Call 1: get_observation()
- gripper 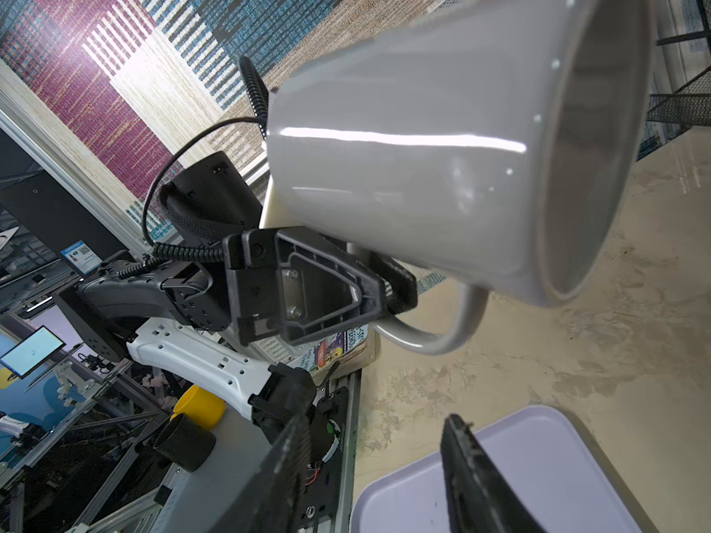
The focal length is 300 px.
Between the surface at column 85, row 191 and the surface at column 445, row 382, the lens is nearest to the surface at column 445, row 382.
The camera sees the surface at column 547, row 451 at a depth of 0.28m.
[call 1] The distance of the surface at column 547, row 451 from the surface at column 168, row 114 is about 0.77m.
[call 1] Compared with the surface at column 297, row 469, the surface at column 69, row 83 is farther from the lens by 0.51m.
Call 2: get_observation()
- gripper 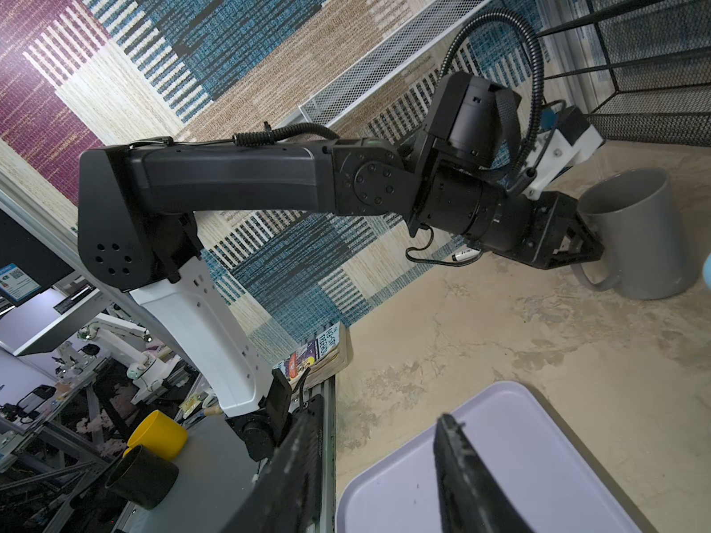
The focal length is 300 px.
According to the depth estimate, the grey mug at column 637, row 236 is 0.28m from the camera.
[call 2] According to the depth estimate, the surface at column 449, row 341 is 0.47m from the camera.
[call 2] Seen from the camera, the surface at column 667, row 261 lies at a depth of 0.29m.
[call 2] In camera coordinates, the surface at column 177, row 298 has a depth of 0.32m.
